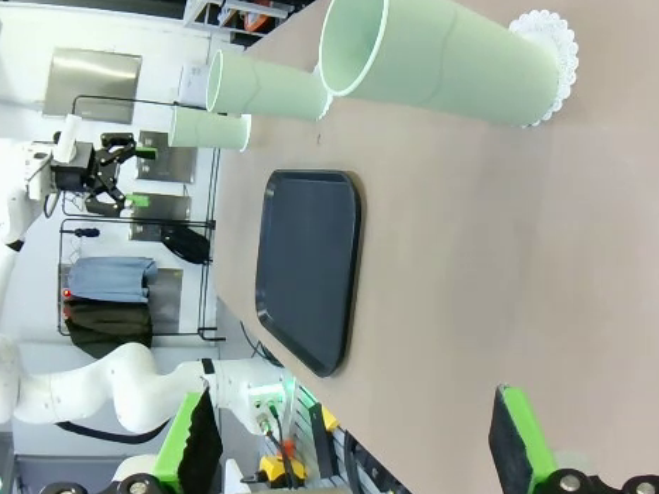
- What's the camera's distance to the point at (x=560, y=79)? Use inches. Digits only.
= 13.3
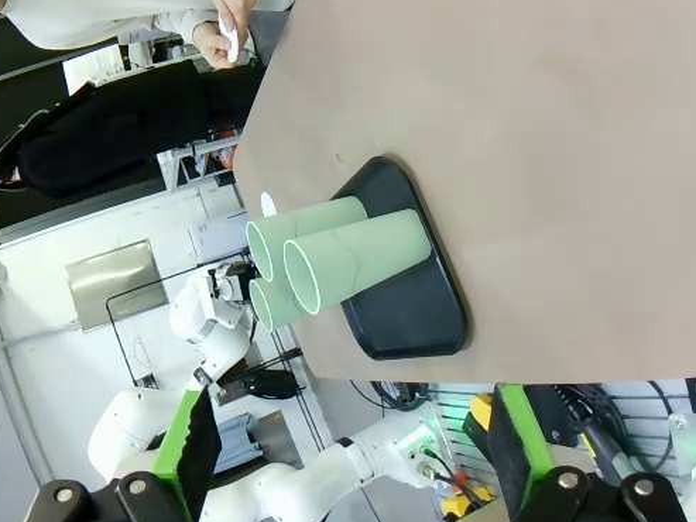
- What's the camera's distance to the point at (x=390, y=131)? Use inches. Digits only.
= 23.8
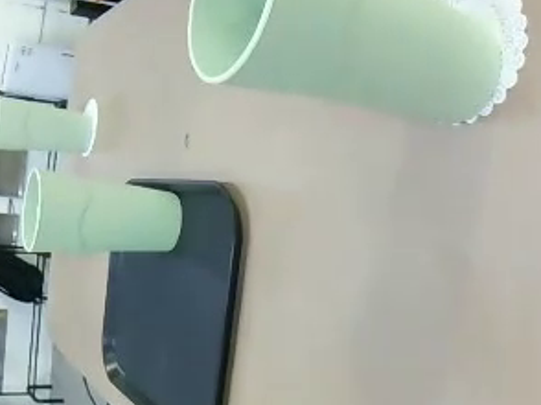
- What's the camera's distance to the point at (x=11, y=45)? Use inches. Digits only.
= 162.9
